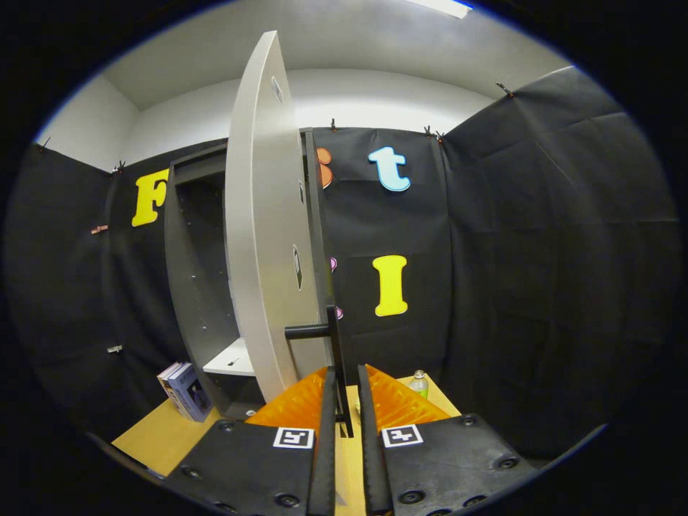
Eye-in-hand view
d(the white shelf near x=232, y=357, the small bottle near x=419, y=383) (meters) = 0.558
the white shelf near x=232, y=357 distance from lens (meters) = 0.541
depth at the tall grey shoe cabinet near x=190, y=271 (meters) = 0.522
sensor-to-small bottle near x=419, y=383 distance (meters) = 0.597
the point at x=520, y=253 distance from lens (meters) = 0.713
